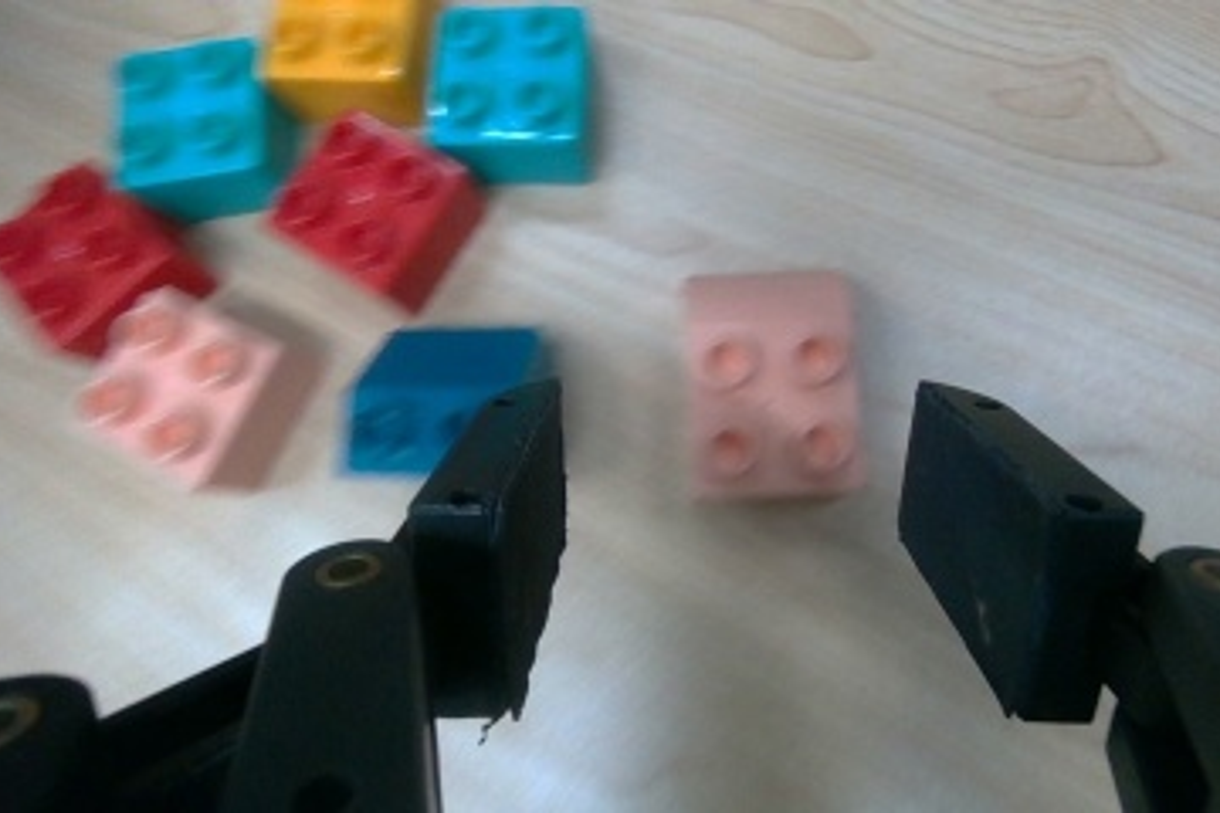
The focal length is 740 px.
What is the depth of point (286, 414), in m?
0.158
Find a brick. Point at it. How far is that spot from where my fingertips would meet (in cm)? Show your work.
Where the fingertips would meet: pixel (721, 448), depth ≈ 11.2 cm
Brick: pixel (83, 252), depth ≈ 15.1 cm
Forward = object depth − fingertip depth = 15.1 − 11.2 = 3.9 cm
Right of the fingertips ≈ -12.9 cm
Down from the fingertips ≈ -3.8 cm
Total distance = √(forward² + right² + down²) = √(3.9² + (-12.9)² + (-3.8)²) = 14.0 cm
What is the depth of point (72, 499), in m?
0.164
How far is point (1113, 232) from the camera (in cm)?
15.6
